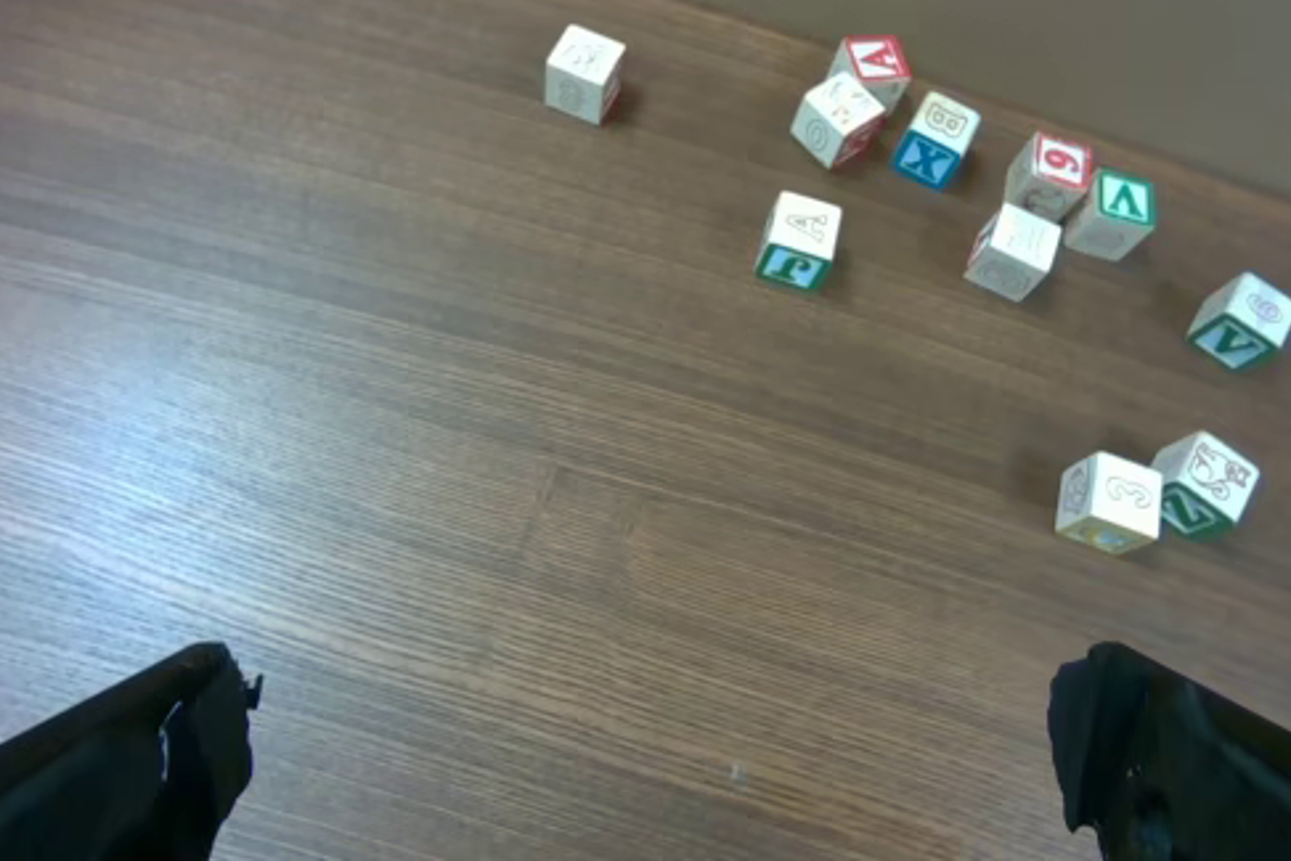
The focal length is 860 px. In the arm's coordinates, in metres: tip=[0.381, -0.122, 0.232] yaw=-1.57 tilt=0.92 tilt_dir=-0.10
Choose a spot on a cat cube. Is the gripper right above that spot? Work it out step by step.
Cat cube: at (584, 64)
Going straight down, the gripper lands at: (568, 770)
Gap right in the picture ≈ -0.012 m
Gap up in the picture ≈ 0.311 m
Picture right, in the arm's axes = (cos(yaw), sin(yaw)) = (cos(-1.57), sin(-1.57)) = (0.001, -1.000)
Picture up, in the arm's axes = (-sin(yaw), cos(yaw)) = (1.000, 0.001)
Move = gap right × picture right + gap up × picture up = -0.012 × (0.001, -1.000) + 0.311 × (1.000, 0.001) = (0.311, 0.012) m
Target = tip + move = (0.381, -0.122) + (0.311, 0.012) = (0.692, -0.110) m
Distance to move = √(0.311² + 0.012²) = 0.311 m
Lined up (within 0.02 m)? 0.311 ≥ 0.02, so no
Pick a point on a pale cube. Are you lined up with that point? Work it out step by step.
Pale cube: at (1013, 253)
Going straight down, the gripper lands at: (568, 770)
Gap right in the picture ≈ 0.193 m
Gap up in the picture ≈ 0.224 m
Picture right, in the arm's axes = (cos(yaw), sin(yaw)) = (cos(-1.57), sin(-1.57)) = (0.001, -1.000)
Picture up, in the arm's axes = (-sin(yaw), cos(yaw)) = (1.000, 0.001)
Move = gap right × picture right + gap up × picture up = 0.193 × (0.001, -1.000) + 0.224 × (1.000, 0.001) = (0.224, -0.193) m
Target = tip + move = (0.381, -0.122) + (0.224, -0.193) = (0.605, -0.315) m
Distance to move = √(0.224² + (-0.193)²) = 0.296 m
Lined up (within 0.02 m)? 0.296 ≥ 0.02, so no
